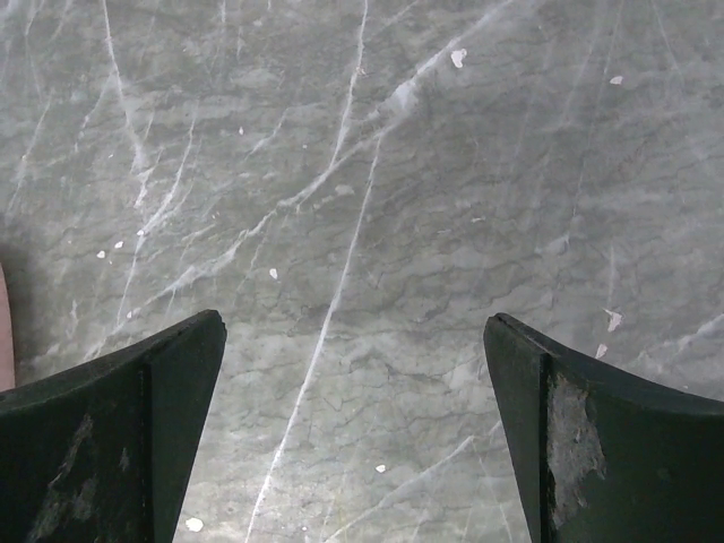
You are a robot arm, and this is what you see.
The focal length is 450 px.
**Find the depth of the spot at pixel (358, 215).**
22 cm

**How far away from the viewer does the spot at pixel (405, 72) sit?**
22 cm

**From where this photo was taken, how far away is the spot at pixel (365, 378)?**
22 cm

**For this image, is the spot at pixel (347, 204) less than 40 cm away from the camera? (Y/N)**
Y

**What's the range from the camera to the spot at pixel (15, 322)?**
23 cm

**Give an estimate of the distance between the spot at pixel (15, 322) and the spot at pixel (347, 204).**
19 cm

**Please report the distance between the lens and the spot at pixel (80, 127).**
24 cm

